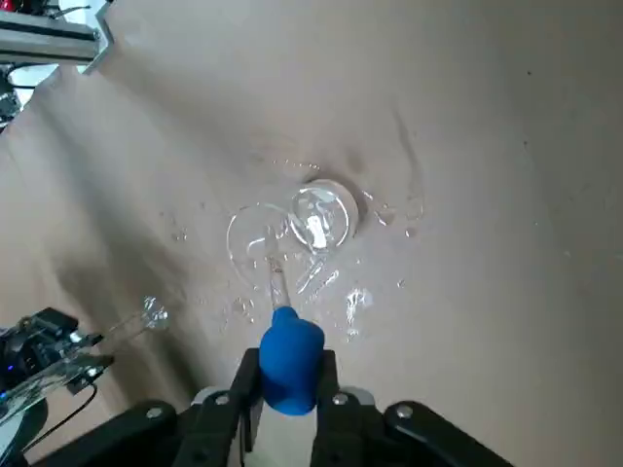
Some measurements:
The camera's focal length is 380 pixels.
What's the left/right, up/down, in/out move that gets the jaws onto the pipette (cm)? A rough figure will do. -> 0 cm right, 1 cm up, 2 cm back
